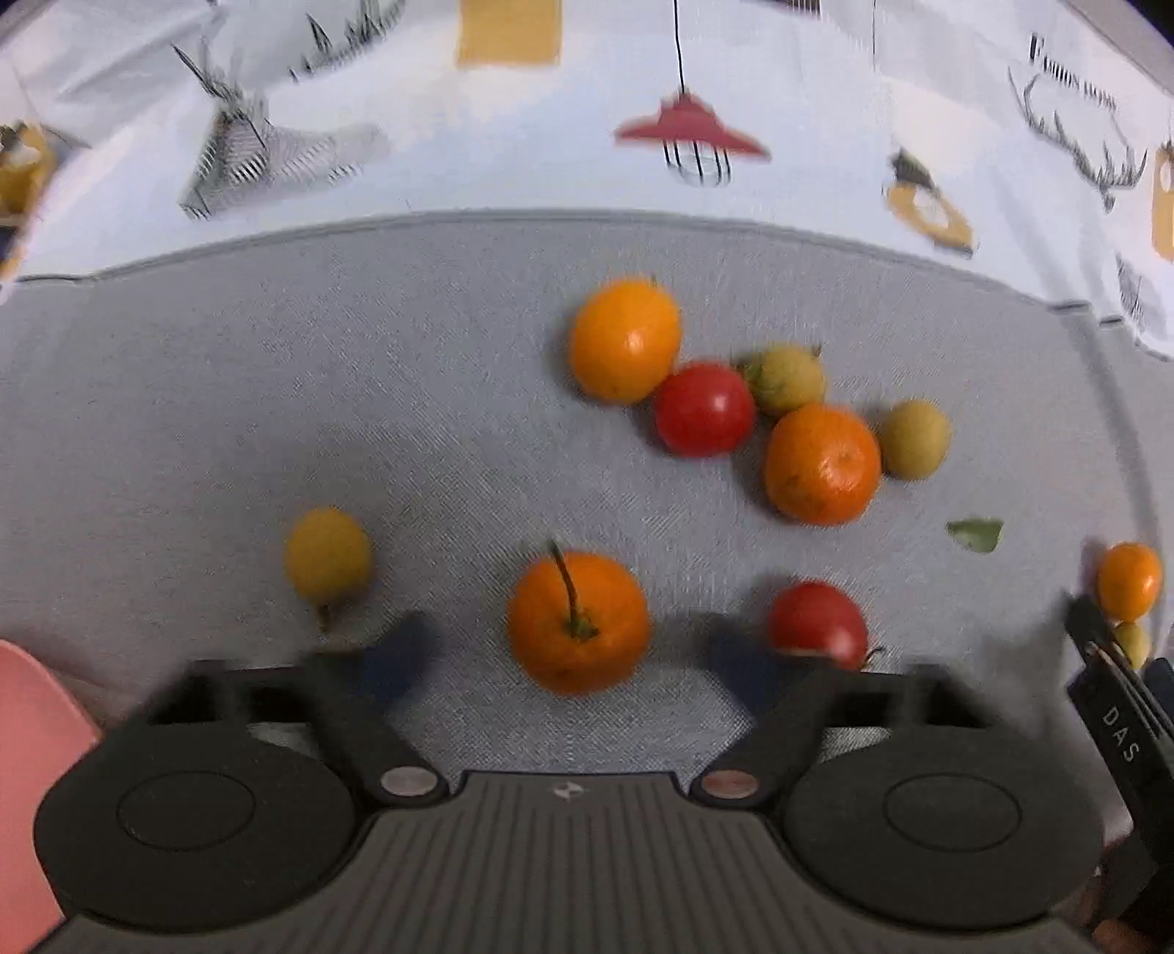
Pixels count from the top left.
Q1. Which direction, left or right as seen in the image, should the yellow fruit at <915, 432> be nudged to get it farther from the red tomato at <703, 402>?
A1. right

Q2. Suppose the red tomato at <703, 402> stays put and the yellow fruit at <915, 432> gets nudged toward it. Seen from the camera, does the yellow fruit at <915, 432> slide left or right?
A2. left

